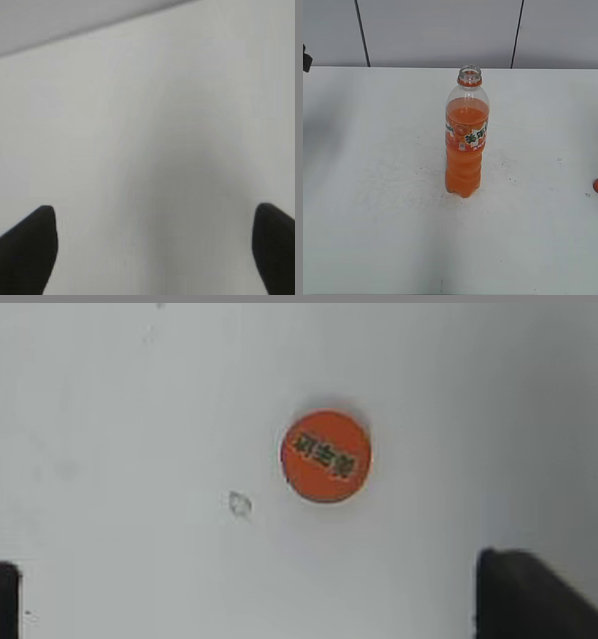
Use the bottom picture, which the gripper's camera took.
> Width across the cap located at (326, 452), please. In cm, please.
It measures about 2.8 centimeters.
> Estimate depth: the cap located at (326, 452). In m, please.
I'd estimate 0.315 meters.
